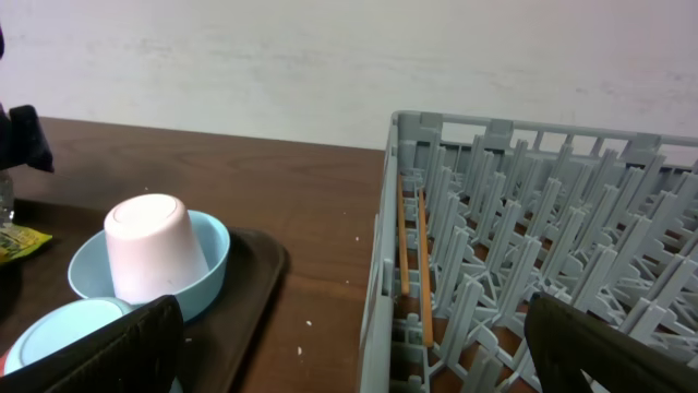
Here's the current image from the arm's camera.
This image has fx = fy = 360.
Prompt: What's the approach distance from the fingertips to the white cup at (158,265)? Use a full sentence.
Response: Along where the gripper points, the separation between its tips and the white cup at (158,265) is 13.9 cm.

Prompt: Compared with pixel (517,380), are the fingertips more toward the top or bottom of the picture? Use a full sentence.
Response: The fingertips are closer to the top edge than pixel (517,380).

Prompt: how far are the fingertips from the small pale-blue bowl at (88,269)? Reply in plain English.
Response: Straight-line range from the fingertips to the small pale-blue bowl at (88,269): 27.4 cm.

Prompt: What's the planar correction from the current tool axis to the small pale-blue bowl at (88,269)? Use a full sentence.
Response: To center the small pale-blue bowl at (88,269) on the tool axis, the gripper moves 20.4 cm to the left and 9.7 cm down.

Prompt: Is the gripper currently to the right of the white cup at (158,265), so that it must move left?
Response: Yep

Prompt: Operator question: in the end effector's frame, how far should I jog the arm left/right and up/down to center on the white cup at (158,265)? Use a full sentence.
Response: The in-plane displacement from the gripper axis to the white cup at (158,265) amounts to 13.7 cm to the left and 8.2 cm down.

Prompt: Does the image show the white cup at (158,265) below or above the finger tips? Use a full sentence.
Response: The white cup at (158,265) appears above the finger tips in the image.

